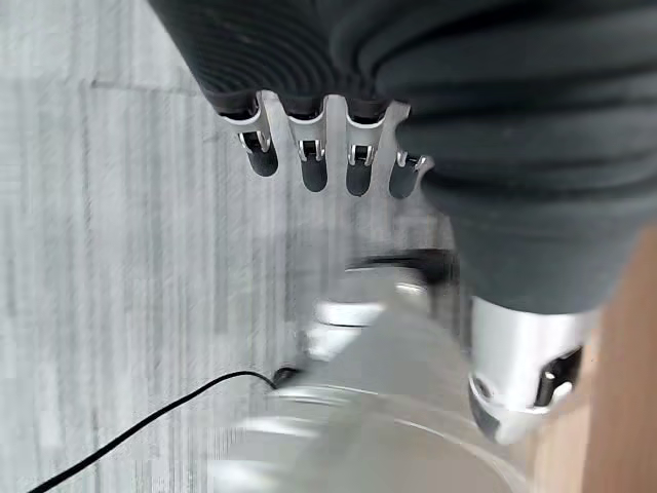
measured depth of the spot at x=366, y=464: 16.7 cm.
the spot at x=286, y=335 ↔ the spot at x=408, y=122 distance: 59.1 cm.
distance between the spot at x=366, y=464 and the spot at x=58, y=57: 74.5 cm.
